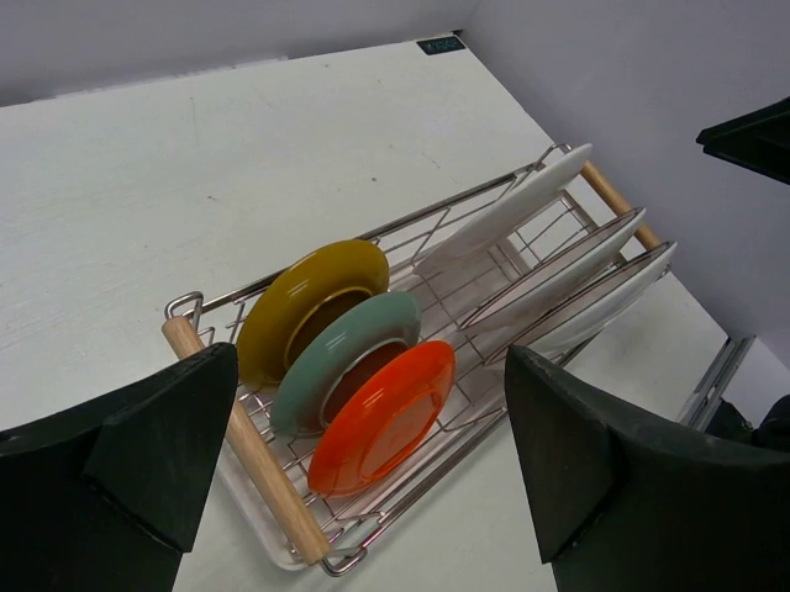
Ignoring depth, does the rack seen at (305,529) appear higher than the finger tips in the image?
no

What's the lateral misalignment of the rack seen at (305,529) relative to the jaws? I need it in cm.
3.4 centimeters left

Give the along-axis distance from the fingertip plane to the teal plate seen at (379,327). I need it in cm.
11.8 centimeters

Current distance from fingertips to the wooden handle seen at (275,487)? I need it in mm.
127 millimeters

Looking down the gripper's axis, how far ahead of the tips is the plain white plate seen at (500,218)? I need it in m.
0.216 meters

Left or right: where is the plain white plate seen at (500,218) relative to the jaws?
right

